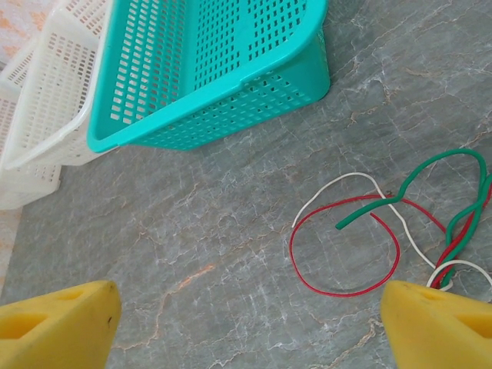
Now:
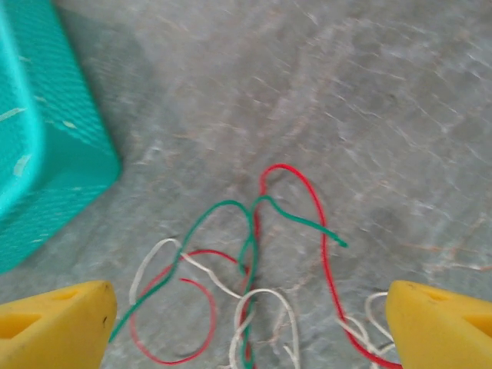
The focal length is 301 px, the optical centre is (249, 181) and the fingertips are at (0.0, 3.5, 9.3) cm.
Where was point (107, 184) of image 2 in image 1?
[311, 100]
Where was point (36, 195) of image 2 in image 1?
[268, 77]
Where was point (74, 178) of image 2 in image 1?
[301, 76]
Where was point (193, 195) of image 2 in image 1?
[407, 138]
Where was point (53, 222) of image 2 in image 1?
[246, 117]
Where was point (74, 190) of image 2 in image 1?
[290, 89]
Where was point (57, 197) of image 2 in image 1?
[275, 90]
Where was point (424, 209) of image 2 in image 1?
out of view
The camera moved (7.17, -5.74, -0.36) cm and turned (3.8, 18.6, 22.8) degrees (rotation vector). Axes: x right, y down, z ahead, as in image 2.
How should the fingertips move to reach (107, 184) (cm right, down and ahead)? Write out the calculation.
Match in image 1: (311, 100)
Lens distortion: small
With the camera's turn undone = (311, 100) rotated by (-3.8, -18.6, -22.8) degrees = (183, 122)
Parallax in x = 183 - 107 = 76 px
Pixels from centre = 183 - 249 = -66 px
Depth = (focal length * move right - pixels from centre * move ahead) / parallax = (301 * 7.17 - (-66) * (-0.36)) / 76 = (2158.17 - 23.76) / 76 = 2134.41 / 76 = 28.1 cm
Right of the camera = (x - centre x) * depth / focal length = (107 - 249) * 28.1 / 301 = -13.3 cm
Down from the camera = (y - centre y) * depth / focal length = (184 - 181) * 28.1 / 301 = 0.3 cm
From the fingertips = (right, down, depth) - fingertips = (-13.3, 0.3, 28.1) - (0.0, 3.5, 9.3) = (-13.3, -3.2, 18.8) cm
Would the fingertips close on that exact spot? no
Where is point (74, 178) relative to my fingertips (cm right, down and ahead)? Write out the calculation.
Match in image 1: (301, 76)
Lens distortion: small
With the camera's turn undone = (301, 76) rotated by (-3.8, -18.6, -22.8) degrees = (164, 103)
Parallax in x = 164 - 74 = 90 px
Pixels from centre = 164 - 249 = -85 px
Depth = (focal length * move right - pixels from centre * move ahead) / parallax = (301 * 7.17 - (-85) * (-0.36)) / 90 = (2158.17 - 30.6) / 90 = 2127.57 / 90 = 23.6 cm
Right of the camera = (x - centre x) * depth / focal length = (74 - 249) * 23.6 / 301 = -13.7 cm
Down from the camera = (y - centre y) * depth / focal length = (178 - 181) * 23.6 / 301 = -0.2 cm
From the fingertips = (right, down, depth) - fingertips = (-13.7, -0.2, 23.6) - (0.0, 3.5, 9.3) = (-13.7, -3.7, 14.3) cm
Would the fingertips close on that exact spot? no
